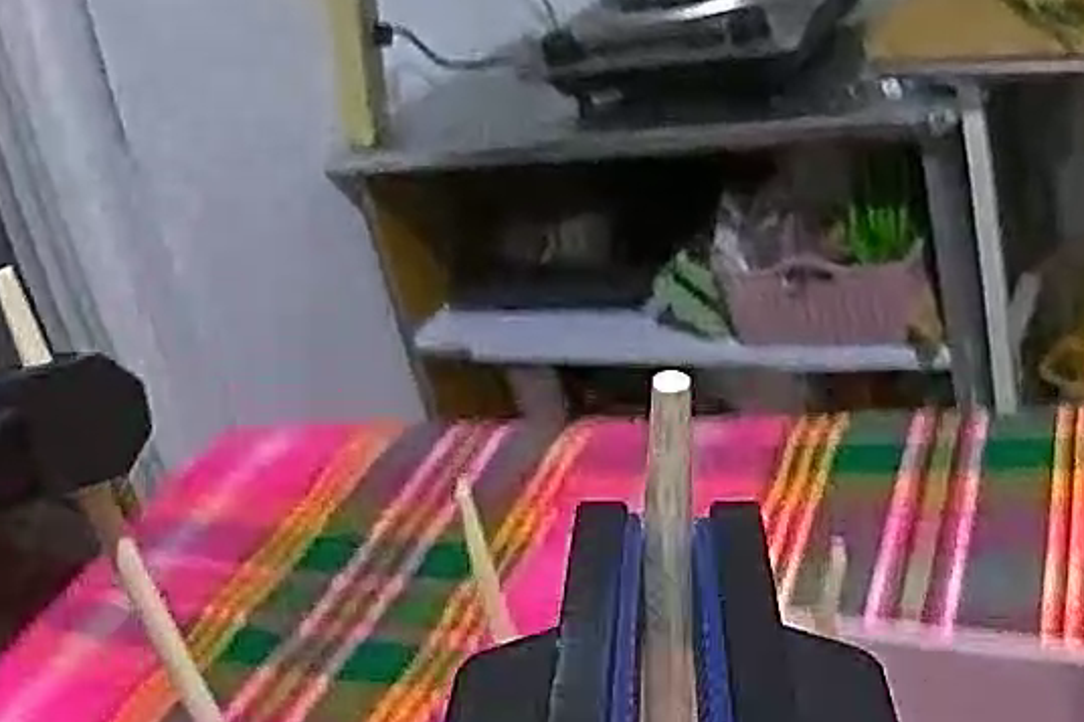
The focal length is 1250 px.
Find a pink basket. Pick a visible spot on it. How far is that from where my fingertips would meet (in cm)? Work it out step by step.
Where the fingertips would meet: at (662, 573), depth ≈ 12.9 cm
Pink basket: at (814, 300), depth ≈ 128.4 cm
Ahead = object depth - fingertip depth = 128.4 - 12.9 = 115.5 cm
Right of the fingertips ≈ 16.6 cm
Down from the fingertips ≈ 3.7 cm
Total distance = sqrt(ahead^2 + right^2 + down^2) = sqrt(115.5^2 + 16.6^2 + 3.7^2) = 116.7 cm
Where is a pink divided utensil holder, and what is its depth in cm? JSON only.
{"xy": [1026, 710], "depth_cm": 27.9}
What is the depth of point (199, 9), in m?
1.25
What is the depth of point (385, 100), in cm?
146.5
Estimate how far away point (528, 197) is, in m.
1.54
